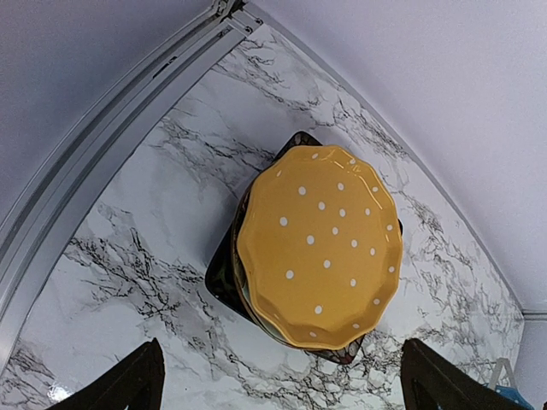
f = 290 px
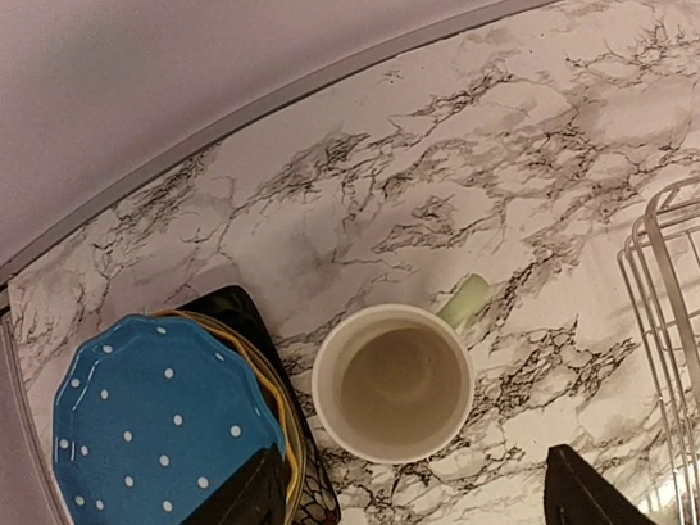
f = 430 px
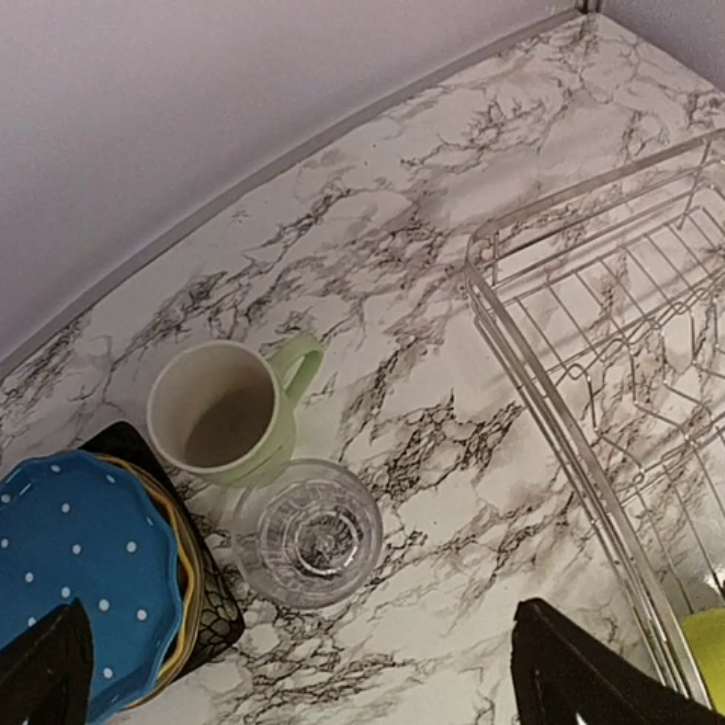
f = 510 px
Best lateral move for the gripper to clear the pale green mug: right.
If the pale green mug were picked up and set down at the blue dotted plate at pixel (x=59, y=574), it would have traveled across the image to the left.
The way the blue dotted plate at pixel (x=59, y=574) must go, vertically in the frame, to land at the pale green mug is up.
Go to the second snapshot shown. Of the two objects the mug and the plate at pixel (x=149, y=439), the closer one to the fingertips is the mug.
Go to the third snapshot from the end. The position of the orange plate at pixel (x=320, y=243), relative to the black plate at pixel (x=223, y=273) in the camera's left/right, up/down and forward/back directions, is 8.7 cm right, 2.2 cm up and 3.1 cm forward.
